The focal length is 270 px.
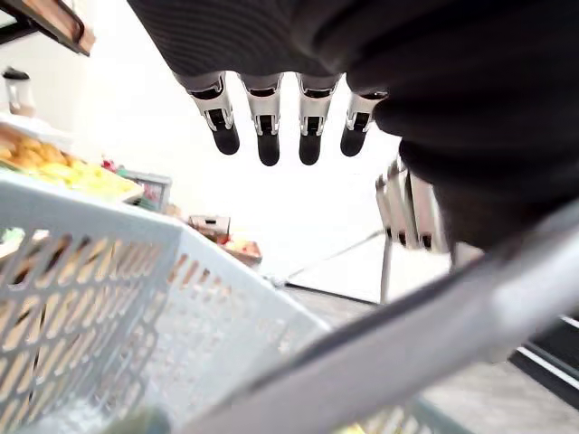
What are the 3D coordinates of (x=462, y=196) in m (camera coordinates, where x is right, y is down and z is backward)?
(0.048, -0.008, -0.081)

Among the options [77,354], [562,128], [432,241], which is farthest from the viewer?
[77,354]

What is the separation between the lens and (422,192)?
0.122 meters

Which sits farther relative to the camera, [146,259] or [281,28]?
[146,259]

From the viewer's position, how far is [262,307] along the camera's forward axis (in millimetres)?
272

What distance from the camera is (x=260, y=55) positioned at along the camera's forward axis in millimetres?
77

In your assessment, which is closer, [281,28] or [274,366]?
[281,28]

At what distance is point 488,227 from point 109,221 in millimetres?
221

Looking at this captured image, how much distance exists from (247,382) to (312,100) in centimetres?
25.6

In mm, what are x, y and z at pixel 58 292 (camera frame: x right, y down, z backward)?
(-161, 45, -186)

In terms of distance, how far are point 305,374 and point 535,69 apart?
0.069 meters

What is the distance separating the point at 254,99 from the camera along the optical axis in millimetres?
146

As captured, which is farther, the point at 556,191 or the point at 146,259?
the point at 146,259

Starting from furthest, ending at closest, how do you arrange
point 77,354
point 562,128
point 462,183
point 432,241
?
point 77,354, point 432,241, point 462,183, point 562,128

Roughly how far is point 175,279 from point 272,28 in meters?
0.266

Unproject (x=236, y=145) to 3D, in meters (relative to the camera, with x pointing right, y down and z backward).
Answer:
(-0.038, -0.050, -0.173)

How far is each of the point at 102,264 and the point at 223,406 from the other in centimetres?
19.7

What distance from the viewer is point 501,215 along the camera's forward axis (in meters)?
0.078

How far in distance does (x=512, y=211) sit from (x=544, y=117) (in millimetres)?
35

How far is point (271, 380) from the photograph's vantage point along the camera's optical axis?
64mm

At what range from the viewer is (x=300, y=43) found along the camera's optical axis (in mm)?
65

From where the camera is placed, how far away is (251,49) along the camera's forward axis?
7.4 centimetres

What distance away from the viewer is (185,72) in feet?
0.287
